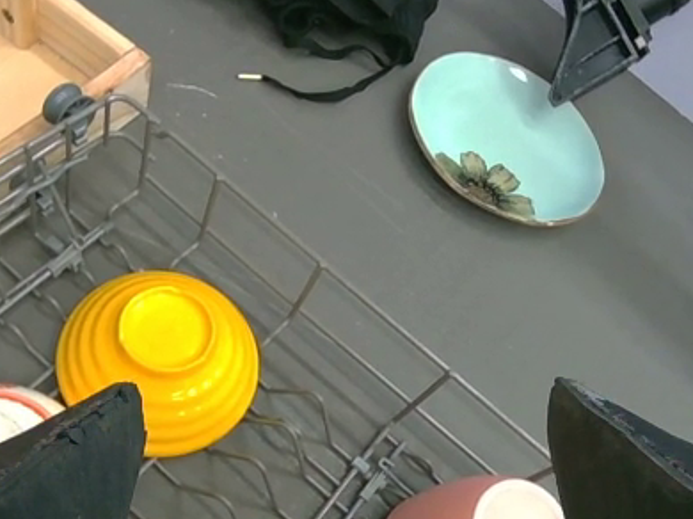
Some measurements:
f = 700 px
Looking through the camera, the yellow plate near (164, 333) is about 406 millimetres away.
Relative to my fingers, the yellow plate near (164, 333) is on my left.
